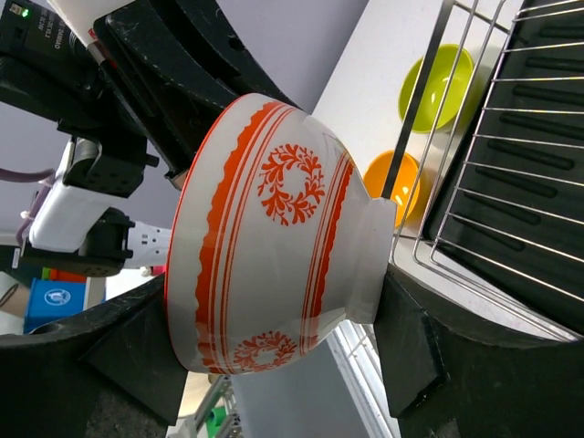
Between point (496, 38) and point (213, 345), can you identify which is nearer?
point (213, 345)

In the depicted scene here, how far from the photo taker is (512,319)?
377 millimetres

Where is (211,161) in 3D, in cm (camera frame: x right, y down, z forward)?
(-2.5, -1.6, 10.2)

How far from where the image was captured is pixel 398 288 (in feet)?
0.338

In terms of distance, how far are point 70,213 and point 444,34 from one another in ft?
1.770

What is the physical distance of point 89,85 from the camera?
23.7 centimetres

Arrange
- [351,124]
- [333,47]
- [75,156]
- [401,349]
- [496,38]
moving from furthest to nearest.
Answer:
[333,47], [351,124], [496,38], [75,156], [401,349]

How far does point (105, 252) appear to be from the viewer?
0.497 meters

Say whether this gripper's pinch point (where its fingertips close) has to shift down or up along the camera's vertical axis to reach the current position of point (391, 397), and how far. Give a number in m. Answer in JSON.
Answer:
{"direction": "down", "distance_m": 0.034}

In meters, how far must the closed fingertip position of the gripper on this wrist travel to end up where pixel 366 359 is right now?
0.469

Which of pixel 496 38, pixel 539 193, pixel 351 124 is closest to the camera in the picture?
pixel 539 193

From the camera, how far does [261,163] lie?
0.103 metres

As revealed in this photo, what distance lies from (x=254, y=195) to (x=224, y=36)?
125 millimetres

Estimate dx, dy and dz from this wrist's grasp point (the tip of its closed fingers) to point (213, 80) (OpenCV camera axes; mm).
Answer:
(-37, -85, 25)

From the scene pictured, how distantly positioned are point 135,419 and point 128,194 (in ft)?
0.972

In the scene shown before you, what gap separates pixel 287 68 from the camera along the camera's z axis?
752 millimetres

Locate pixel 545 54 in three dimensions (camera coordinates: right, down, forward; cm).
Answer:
(24.4, -16.1, 35.1)

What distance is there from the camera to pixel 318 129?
12.2cm

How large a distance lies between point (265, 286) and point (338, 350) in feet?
1.832

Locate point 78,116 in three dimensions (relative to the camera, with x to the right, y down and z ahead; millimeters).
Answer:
(-157, -72, 253)

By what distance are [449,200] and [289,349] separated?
0.365m

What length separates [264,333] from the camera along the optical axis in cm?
10.5

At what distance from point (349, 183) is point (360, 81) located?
0.602 meters

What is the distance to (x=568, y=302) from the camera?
0.309 metres

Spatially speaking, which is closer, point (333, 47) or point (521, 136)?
point (521, 136)

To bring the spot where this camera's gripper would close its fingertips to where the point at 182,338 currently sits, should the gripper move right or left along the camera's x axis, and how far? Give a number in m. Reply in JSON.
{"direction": "left", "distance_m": 0.028}
